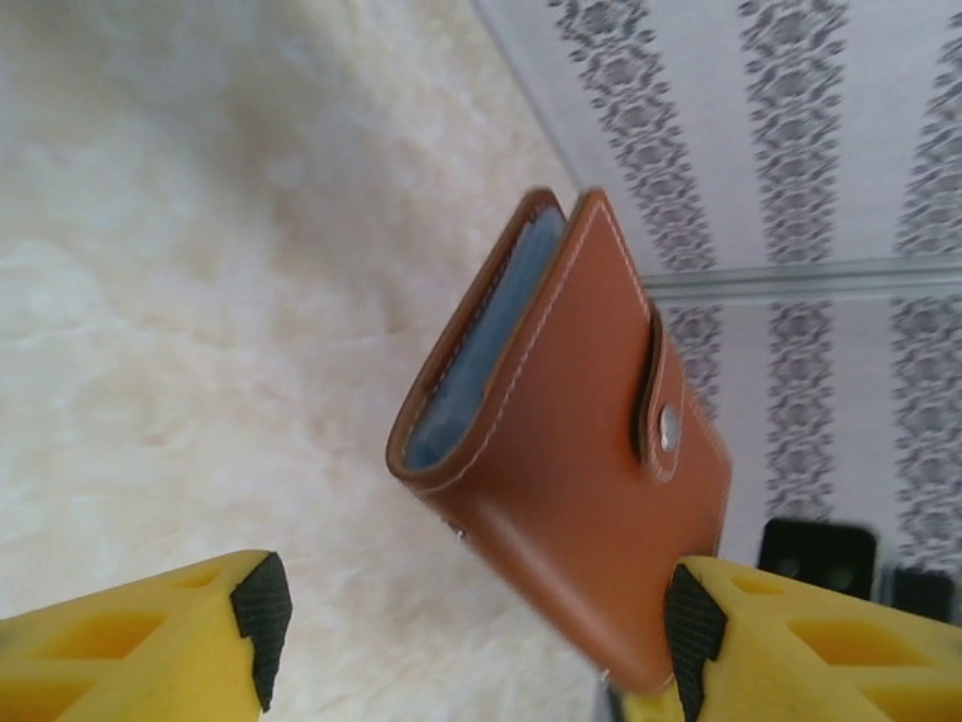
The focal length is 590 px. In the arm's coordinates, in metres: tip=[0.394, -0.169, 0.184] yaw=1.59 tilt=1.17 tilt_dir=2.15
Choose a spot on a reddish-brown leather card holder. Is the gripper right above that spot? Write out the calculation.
Reddish-brown leather card holder: at (586, 477)
Going straight down, the gripper lands: left of the picture
Offset right in the picture ≈ 0.030 m
Offset up in the picture ≈ 0.013 m
Picture right, in the arm's axes = (cos(yaw), sin(yaw)) = (cos(1.59), sin(1.59)) = (-0.019, 1.000)
Picture up, in the arm's axes = (-sin(yaw), cos(yaw)) = (-1.000, -0.019)
Move = offset right × picture right + offset up × picture up = 0.030 × (-0.019, 1.000) + 0.013 × (-1.000, -0.019) = (-0.014, 0.030) m
Target = tip + move = (0.394, -0.169) + (-0.014, 0.030) = (0.380, -0.139) m
Length of the move = √((-0.014)² + 0.030²) = 0.033 m
Lined up (within 0.02 m)? 0.033 ≥ 0.02, so no
